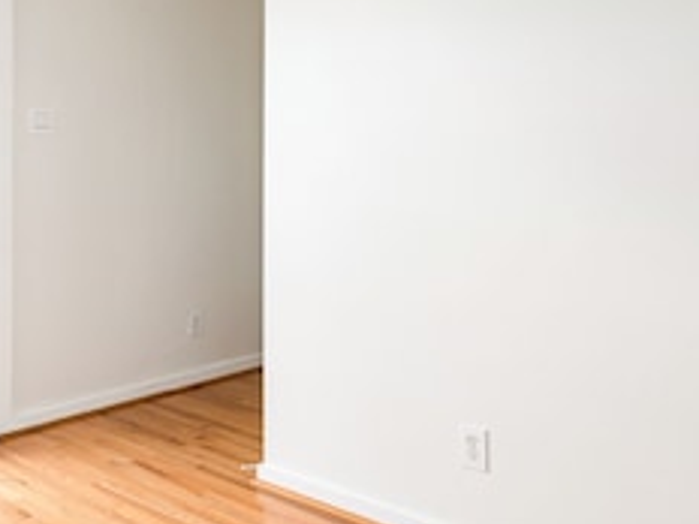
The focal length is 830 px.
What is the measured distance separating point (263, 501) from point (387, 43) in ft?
5.64

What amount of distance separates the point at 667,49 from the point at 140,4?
254cm

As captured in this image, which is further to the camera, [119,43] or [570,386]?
[119,43]

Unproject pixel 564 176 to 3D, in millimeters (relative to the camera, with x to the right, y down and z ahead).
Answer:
(603, -266, 2594)

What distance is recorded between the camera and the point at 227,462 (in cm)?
350

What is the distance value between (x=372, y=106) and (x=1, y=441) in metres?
2.16

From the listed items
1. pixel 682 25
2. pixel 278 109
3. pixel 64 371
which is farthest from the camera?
pixel 64 371

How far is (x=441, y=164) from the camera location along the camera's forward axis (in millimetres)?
2805

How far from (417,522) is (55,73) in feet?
7.82

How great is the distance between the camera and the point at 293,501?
3201 millimetres

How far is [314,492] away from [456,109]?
1487 millimetres

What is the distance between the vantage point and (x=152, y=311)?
4.25 meters

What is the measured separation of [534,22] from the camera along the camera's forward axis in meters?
2.59

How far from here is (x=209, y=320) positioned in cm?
462

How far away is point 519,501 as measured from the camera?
2780 mm

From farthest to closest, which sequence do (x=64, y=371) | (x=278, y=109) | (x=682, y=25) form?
(x=64, y=371) → (x=278, y=109) → (x=682, y=25)

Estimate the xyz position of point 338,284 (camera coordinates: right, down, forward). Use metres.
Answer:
(-0.06, 0.07, 3.09)

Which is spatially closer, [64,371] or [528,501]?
[528,501]

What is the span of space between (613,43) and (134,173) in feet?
7.87

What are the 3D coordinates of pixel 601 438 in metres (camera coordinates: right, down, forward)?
(0.68, 0.48, 2.62)

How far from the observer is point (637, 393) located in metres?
2.55

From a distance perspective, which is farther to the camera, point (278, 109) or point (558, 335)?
point (278, 109)

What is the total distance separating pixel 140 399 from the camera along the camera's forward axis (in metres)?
4.20
